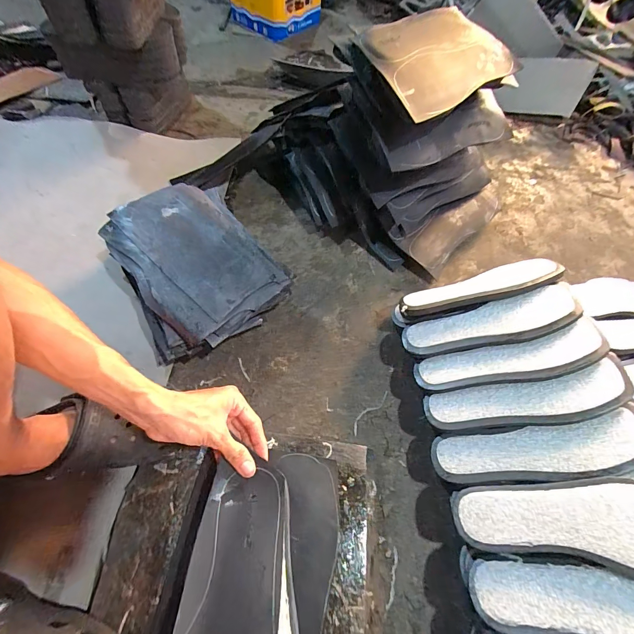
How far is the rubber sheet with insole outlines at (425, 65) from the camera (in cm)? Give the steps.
Endpoints: (354, 38), (517, 85)
Real size ~ 27.0 cm
Size in the image = sqrt((517 - 354)**2 + (85 - 38)**2) = 170 px
Focal length ~ 330 px
Distance = focal length * real size / size in the image = 330 * 27.0 / 170 = 52.4 cm
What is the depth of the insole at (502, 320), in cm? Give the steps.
Endpoints: (408, 352), (578, 302)
Real size ~ 26.6 cm
Size in the image = sqrt((578 - 408)**2 + (352 - 302)**2) = 177 px
Distance = focal length * real size / size in the image = 330 * 26.6 / 177 = 49.6 cm
